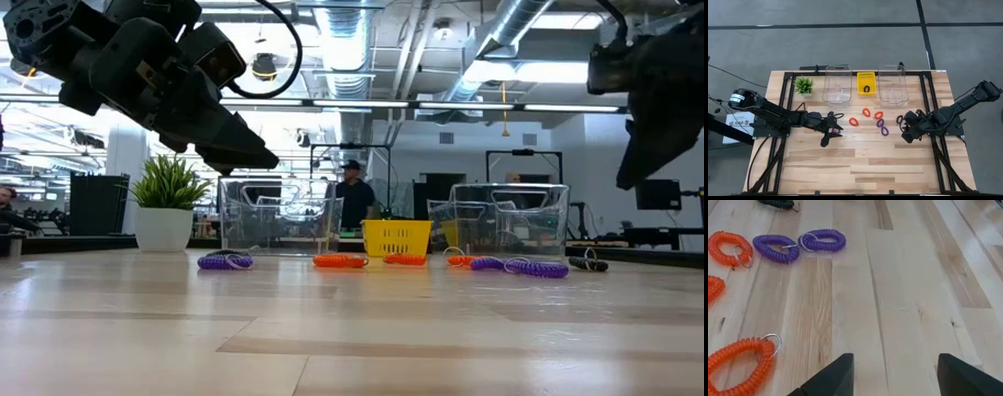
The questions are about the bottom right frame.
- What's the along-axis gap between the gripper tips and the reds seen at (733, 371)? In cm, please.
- In the pointing direction, the distance still to close between the jaws and the reds seen at (733, 371) is 8.6 centimetres.
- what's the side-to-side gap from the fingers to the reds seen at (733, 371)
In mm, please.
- The lateral move that lines the hand up with the reds seen at (733, 371) is 119 millimetres left.
